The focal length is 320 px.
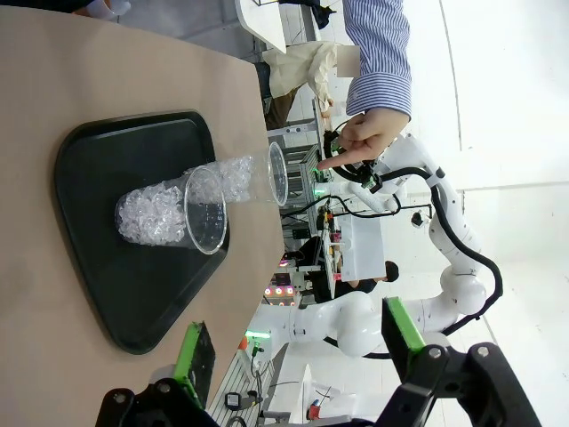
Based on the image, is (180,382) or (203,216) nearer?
(180,382)

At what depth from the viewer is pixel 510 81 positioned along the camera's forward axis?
314.8 cm

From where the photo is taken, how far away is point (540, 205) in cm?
362.1

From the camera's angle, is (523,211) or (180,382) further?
(523,211)

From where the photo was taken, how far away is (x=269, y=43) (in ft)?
3.245

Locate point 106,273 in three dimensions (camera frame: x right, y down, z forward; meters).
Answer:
(-0.202, 0.046, 0.306)

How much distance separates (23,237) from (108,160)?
0.139 m

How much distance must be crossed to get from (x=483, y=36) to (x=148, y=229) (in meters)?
4.480

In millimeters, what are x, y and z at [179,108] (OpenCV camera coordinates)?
(-178, -192, 459)

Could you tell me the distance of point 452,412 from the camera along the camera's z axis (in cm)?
202.5

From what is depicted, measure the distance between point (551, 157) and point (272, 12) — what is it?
14.335 feet

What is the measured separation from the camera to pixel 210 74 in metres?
0.558

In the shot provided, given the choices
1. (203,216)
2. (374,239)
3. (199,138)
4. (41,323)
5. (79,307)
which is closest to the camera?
(41,323)

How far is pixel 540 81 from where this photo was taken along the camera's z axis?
9.857 ft

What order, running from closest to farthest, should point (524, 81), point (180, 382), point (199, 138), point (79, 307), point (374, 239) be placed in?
point (180, 382)
point (79, 307)
point (199, 138)
point (374, 239)
point (524, 81)

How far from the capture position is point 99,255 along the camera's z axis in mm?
298

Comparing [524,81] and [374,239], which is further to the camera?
[524,81]

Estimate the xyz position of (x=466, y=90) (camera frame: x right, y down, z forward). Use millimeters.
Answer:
(2201, -1779, 3375)

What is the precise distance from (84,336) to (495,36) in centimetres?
469.6

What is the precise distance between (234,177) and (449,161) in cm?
409.7

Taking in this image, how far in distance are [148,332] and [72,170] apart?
0.222 meters

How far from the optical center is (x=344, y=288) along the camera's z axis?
3.254 meters

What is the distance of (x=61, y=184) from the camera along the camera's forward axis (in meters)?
0.244
